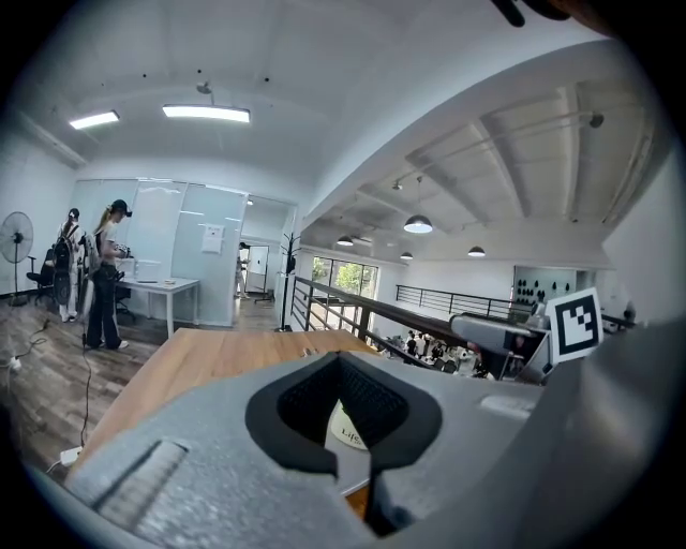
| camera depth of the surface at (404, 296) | 752 centimeters |
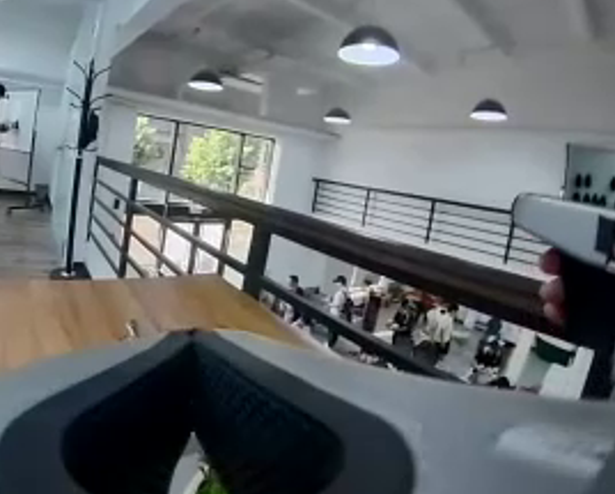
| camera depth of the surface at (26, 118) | 340 centimeters |
